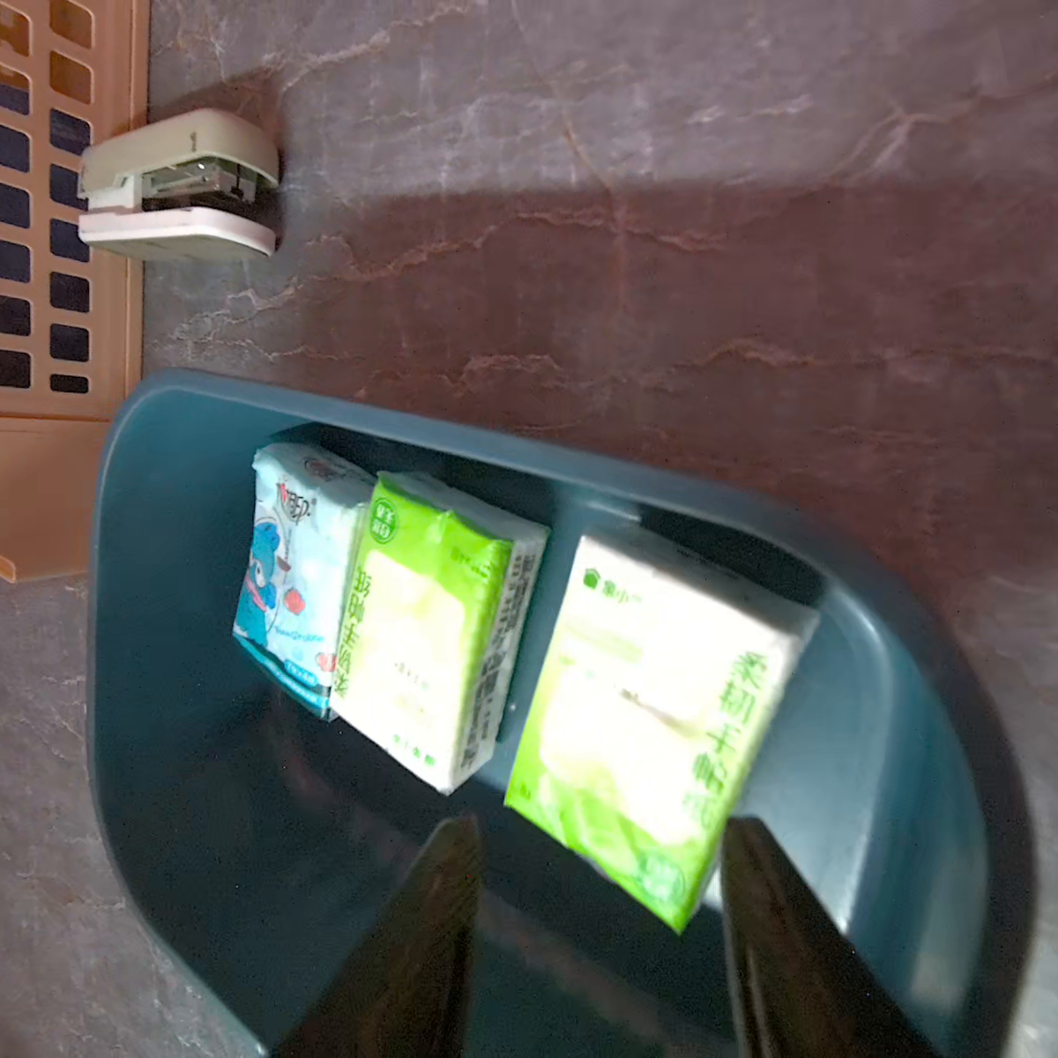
What would a ruler say the green packet located at (674, 648) is, lengthwise (cm)? The length of the green packet located at (674, 648) is about 7.4cm.
Does the green packet located at (674, 648) measure less than 8cm from side to side? Yes or no? Yes.
For this image, determine the depth of the green packet located at (674, 648). Measure in cm. The depth of the green packet located at (674, 648) is 13.1cm.
